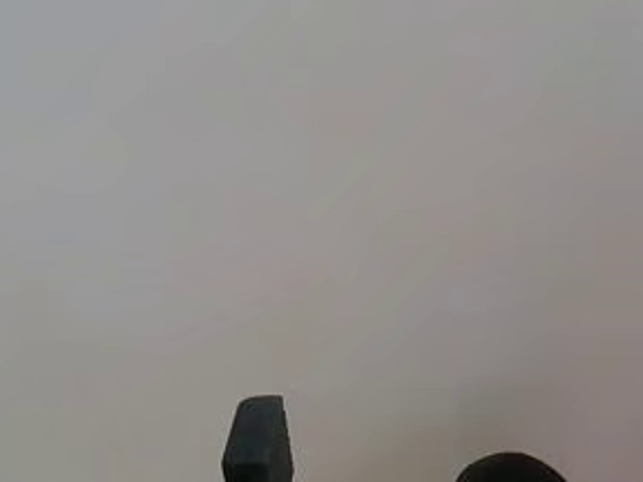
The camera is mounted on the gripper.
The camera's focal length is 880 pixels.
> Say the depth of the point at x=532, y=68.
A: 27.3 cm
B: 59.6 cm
A: 27.3 cm
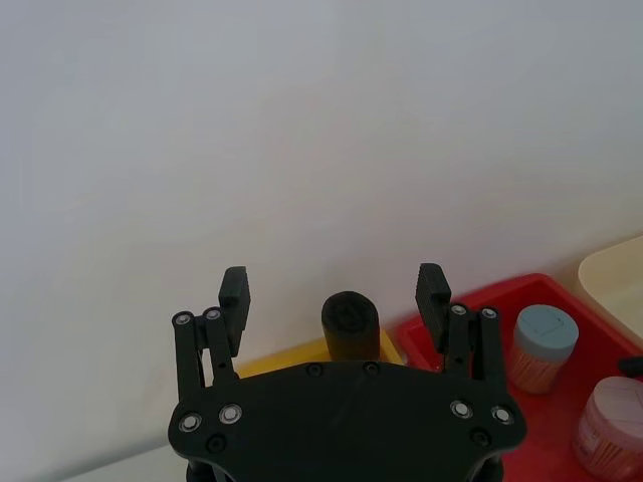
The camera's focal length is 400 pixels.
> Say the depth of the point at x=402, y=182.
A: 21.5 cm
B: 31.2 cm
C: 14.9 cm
B: 31.2 cm
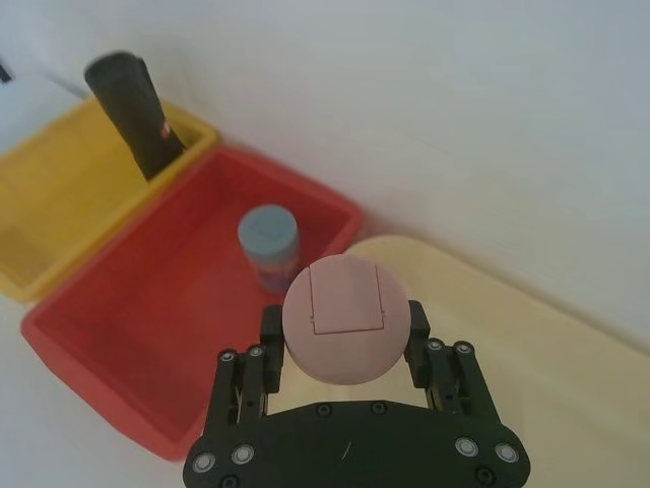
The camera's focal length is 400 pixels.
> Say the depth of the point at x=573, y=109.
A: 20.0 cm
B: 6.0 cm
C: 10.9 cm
A: 20.0 cm
